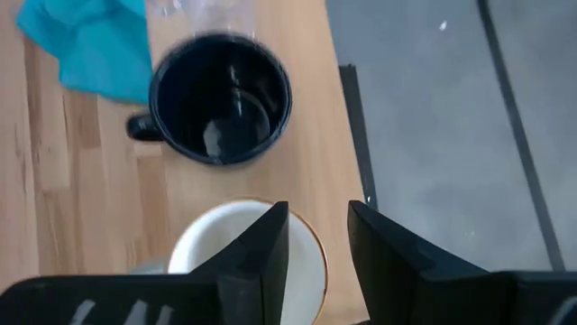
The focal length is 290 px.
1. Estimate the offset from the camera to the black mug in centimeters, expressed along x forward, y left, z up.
(25.8, 6.4, 5.8)
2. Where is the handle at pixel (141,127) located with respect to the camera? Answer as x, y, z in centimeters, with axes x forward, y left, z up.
(22.3, 11.8, 2.7)
